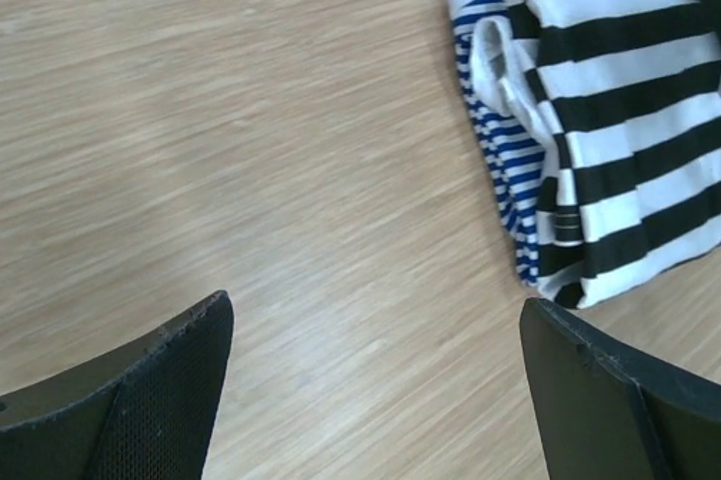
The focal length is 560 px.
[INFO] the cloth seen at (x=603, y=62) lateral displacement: Right 119 millimetres
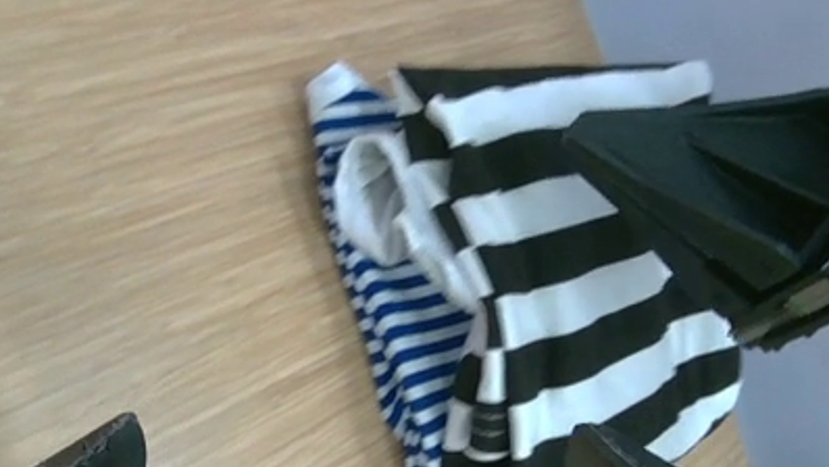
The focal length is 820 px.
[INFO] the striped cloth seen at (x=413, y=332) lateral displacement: Right 17 millimetres
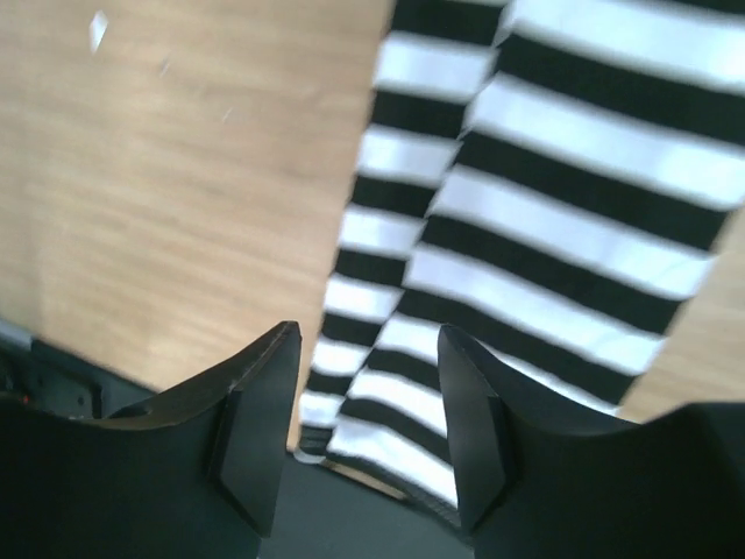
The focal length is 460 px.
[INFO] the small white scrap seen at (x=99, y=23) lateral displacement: Left 148 millimetres
